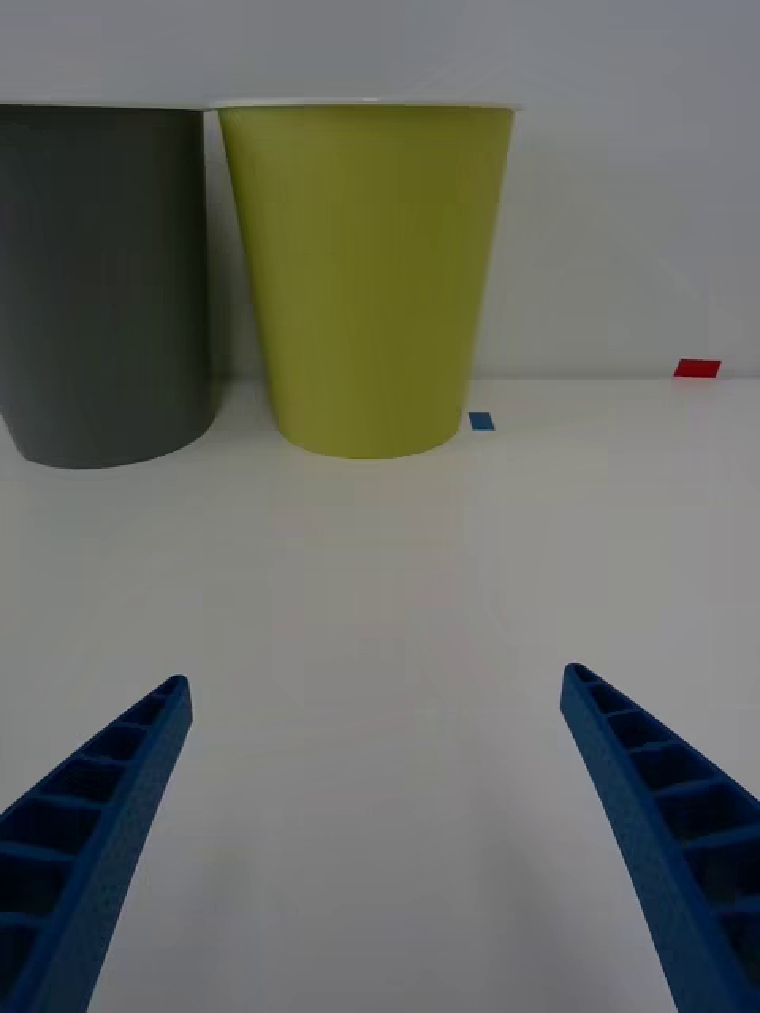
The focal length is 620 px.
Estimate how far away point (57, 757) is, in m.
0.247
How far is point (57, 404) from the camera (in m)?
0.420
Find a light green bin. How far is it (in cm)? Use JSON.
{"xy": [372, 277], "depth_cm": 39.1}
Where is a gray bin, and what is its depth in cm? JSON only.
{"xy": [97, 287], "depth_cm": 38.5}
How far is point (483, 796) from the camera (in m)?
0.235
